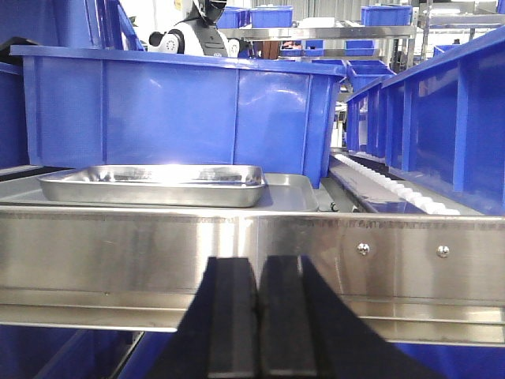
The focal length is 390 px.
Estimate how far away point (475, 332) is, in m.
0.284
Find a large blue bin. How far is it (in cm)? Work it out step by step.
Location: (173, 110)
Endpoints: (25, 102), (330, 125)
Apparent size = √((330 - 25)² + (125 - 102)²) = 306 px
Actual size ≈ 44.0 cm
Distance from the camera = focal length · actual size / apparent size = 390 · 44.0 / 306 = 56.1 cm
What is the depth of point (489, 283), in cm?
27.8
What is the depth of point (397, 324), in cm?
27.8
